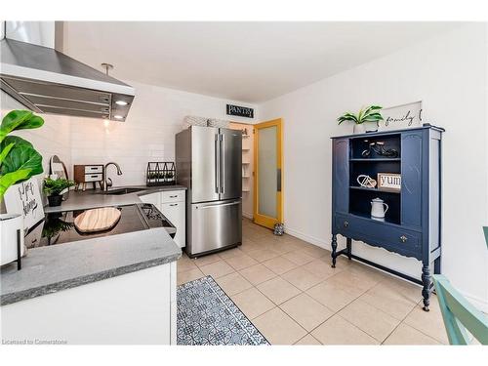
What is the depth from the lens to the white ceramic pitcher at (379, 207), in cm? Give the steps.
Edges: (378, 197), (378, 220)
True span parallel to the image plane ≈ 24.0 cm
Apparent span = 220 - 197 = 23 px
Focal length ≈ 210 px
Distance = focal length · true span / apparent span = 210 · 24.0 / 23 = 219.1 cm
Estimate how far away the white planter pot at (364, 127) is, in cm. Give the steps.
Edges: (353, 129), (378, 125)
True span parallel to the image plane ≈ 30.1 cm
Apparent span = √((378 - 353)² + (129 - 125)²) = 25 px
Distance = focal length · true span / apparent span = 210 · 30.1 / 25 = 252.8 cm
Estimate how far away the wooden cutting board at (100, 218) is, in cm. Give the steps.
Edges: (73, 222), (120, 217)
True span parallel to the image plane ≈ 29.4 cm
Apparent span = √((120 - 73)² + (222 - 217)²) = 47 px
Distance = focal length · true span / apparent span = 210 · 29.4 / 47 = 131.4 cm
